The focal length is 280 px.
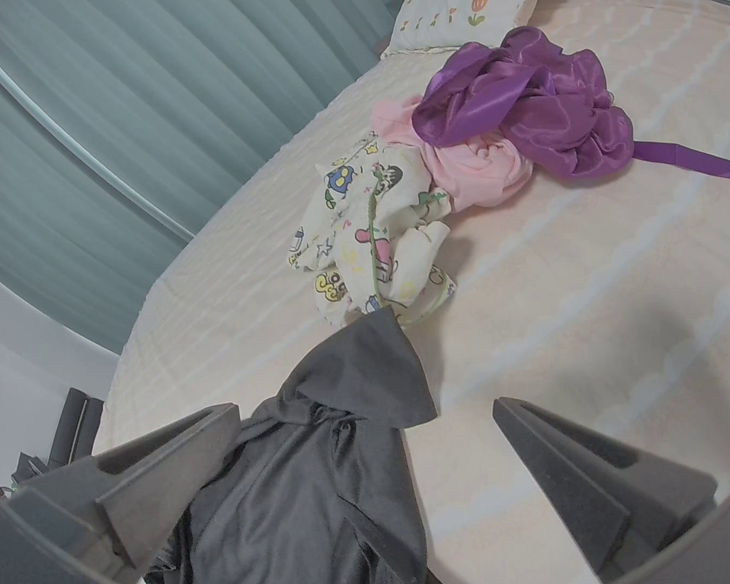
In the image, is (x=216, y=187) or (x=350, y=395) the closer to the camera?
(x=350, y=395)

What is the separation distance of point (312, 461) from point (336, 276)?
17.2 centimetres

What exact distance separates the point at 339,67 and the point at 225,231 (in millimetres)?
989

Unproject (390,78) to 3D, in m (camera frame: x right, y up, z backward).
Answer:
(0.079, 0.616, -0.676)

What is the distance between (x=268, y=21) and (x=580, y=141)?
1419mm

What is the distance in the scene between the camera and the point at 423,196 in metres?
0.225

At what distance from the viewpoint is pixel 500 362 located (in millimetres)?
186

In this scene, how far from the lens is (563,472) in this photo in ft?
0.179

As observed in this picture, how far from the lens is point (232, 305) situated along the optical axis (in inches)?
19.63

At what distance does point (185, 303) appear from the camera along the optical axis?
71.1 centimetres

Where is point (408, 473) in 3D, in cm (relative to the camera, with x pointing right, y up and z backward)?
(3.1, -13.0, -18.2)

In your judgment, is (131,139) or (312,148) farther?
(131,139)

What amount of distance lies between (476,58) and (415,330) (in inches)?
10.18

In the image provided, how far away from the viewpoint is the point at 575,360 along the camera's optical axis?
0.508 feet

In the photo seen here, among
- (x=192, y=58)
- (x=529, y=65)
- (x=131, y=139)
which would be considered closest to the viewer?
(x=529, y=65)

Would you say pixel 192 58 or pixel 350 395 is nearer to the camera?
pixel 350 395

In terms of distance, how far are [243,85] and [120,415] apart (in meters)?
1.424

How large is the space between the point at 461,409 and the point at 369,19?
1610 millimetres

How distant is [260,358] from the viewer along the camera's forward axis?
35.9 cm

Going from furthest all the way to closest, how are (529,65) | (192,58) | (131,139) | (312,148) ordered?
(131,139) > (192,58) > (312,148) > (529,65)

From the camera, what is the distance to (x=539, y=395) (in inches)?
6.29

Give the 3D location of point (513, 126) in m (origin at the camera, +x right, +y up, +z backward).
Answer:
(0.131, 0.141, -0.201)

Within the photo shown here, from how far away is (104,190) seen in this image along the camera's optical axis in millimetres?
1130
